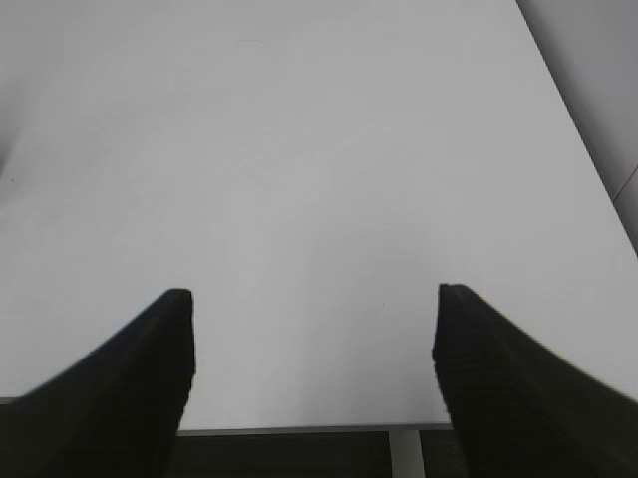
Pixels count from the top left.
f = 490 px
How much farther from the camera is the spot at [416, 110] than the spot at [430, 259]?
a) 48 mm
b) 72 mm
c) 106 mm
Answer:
c) 106 mm
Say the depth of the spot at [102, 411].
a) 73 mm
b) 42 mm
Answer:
a) 73 mm
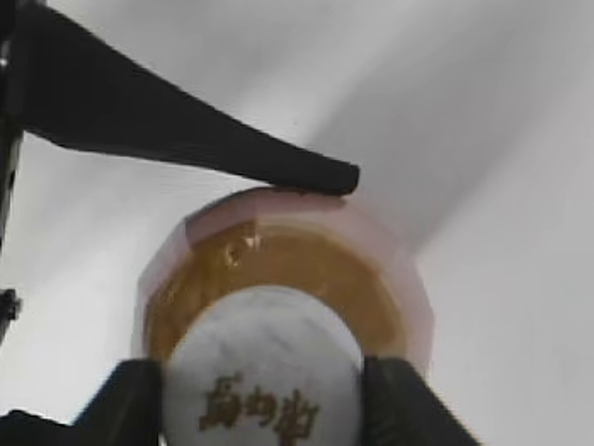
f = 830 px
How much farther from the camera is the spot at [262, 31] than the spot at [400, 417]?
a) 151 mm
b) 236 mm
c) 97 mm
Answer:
b) 236 mm
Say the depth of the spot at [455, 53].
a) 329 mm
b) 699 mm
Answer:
a) 329 mm
